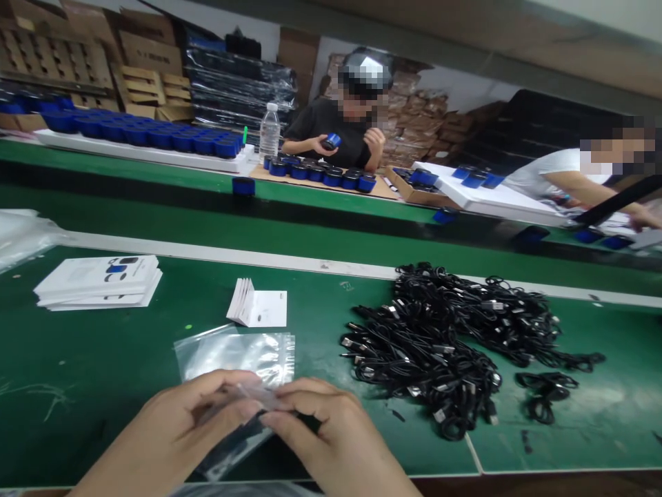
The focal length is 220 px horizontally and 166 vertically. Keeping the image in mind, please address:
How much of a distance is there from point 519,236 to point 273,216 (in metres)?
0.931

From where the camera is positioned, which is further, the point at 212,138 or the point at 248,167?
the point at 248,167

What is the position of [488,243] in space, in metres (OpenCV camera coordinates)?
(0.611, -0.024, 0.892)

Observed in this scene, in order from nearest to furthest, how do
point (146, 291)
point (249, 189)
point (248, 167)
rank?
point (146, 291), point (249, 189), point (248, 167)

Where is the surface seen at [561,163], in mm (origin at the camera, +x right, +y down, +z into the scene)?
(1103, -540, 1124)

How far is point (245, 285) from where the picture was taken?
29.3 centimetres

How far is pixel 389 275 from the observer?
44.4cm

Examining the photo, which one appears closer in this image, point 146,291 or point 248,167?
point 146,291

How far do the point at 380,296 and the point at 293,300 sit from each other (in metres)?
0.157

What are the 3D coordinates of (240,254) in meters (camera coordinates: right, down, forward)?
(-0.168, 0.014, 0.387)

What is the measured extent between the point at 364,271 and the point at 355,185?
0.464 meters

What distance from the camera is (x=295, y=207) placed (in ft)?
2.076

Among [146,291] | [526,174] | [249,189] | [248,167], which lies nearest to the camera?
[146,291]

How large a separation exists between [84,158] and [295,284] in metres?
0.767

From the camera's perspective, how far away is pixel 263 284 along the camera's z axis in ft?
1.156

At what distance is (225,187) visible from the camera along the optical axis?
60.2cm

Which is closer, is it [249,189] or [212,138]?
[249,189]

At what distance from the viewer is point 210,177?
0.622 metres

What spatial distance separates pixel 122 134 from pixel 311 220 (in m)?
0.621

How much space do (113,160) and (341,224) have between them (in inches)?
27.68

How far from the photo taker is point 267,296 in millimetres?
330

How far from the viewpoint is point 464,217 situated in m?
0.845

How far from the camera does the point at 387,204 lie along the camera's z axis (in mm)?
763
